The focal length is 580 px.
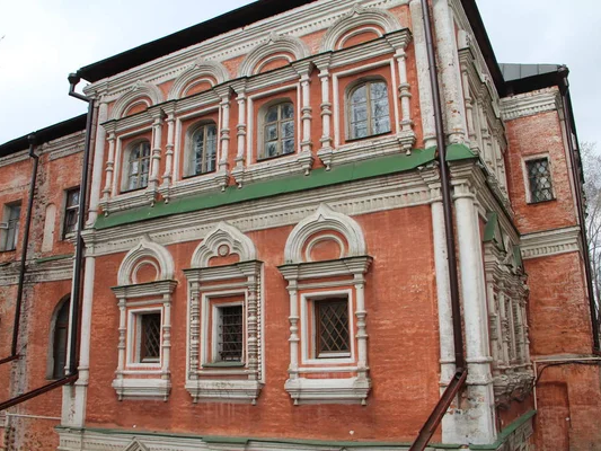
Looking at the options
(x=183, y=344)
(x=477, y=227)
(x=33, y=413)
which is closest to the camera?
(x=477, y=227)

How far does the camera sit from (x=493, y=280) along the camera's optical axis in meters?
8.81

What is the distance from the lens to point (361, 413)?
816 cm

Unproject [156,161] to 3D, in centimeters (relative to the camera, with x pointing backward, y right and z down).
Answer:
(-1130, -283, -125)

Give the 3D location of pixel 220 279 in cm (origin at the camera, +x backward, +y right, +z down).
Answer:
(-977, -135, 91)

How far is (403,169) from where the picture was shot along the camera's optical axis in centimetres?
852

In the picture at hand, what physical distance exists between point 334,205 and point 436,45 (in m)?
3.02

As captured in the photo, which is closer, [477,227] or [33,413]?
[477,227]

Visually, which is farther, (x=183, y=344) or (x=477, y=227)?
(x=183, y=344)

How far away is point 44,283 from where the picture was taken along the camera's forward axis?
1363cm

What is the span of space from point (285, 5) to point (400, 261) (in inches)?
216

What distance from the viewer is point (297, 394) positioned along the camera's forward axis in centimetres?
857

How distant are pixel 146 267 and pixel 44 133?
20.6 ft

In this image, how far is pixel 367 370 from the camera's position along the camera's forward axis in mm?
8175

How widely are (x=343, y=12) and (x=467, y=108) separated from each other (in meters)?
2.74

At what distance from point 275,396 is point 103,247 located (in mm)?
5004

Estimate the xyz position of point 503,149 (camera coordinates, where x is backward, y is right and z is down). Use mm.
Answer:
(-13134, 4573, -1716)

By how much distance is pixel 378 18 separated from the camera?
9.66m

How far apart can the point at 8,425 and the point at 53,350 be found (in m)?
2.01

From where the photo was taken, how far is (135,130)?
39.1ft

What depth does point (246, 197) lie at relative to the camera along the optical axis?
32.2 feet

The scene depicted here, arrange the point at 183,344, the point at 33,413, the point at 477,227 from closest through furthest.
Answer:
the point at 477,227
the point at 183,344
the point at 33,413

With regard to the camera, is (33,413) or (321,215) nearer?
(321,215)
